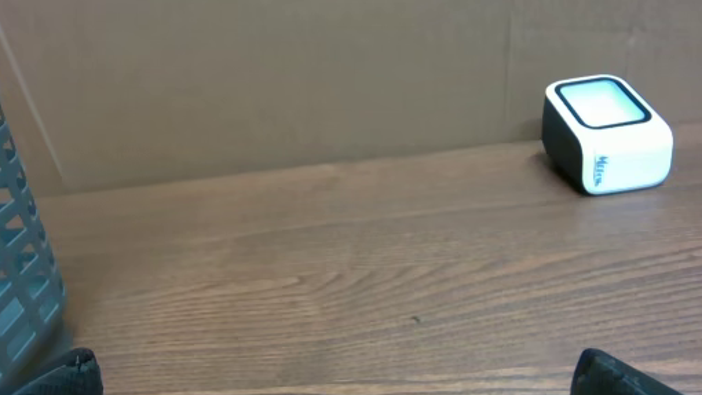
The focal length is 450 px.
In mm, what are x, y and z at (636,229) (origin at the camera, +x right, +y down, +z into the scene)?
(256, 29, 412)

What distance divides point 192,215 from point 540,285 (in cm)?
39.6

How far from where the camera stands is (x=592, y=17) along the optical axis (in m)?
0.557

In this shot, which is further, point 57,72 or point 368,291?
point 57,72

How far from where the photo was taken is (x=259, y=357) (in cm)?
32.4

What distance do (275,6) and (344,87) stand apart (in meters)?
0.132

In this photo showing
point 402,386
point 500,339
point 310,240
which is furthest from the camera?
point 310,240

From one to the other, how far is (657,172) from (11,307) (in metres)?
0.579

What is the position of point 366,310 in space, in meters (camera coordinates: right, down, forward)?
(0.012, 0.091, 0.356)

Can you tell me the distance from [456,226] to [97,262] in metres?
0.385

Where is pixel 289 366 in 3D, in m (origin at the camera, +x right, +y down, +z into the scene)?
(-0.044, 0.121, 0.313)

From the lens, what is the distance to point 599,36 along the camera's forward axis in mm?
566

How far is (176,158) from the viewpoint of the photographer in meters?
0.661

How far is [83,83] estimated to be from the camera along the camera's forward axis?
0.617 meters

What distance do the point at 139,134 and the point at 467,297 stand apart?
526 millimetres

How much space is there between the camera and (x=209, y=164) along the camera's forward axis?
2.172ft

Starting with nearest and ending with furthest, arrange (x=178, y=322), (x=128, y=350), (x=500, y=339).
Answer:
1. (x=500, y=339)
2. (x=128, y=350)
3. (x=178, y=322)

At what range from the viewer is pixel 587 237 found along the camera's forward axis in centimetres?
41.0

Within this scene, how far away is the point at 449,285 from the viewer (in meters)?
0.373

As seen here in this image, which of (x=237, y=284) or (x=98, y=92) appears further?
(x=98, y=92)

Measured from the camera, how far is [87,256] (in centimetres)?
48.6

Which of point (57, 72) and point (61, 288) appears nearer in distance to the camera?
point (61, 288)

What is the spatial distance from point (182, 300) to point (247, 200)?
191mm
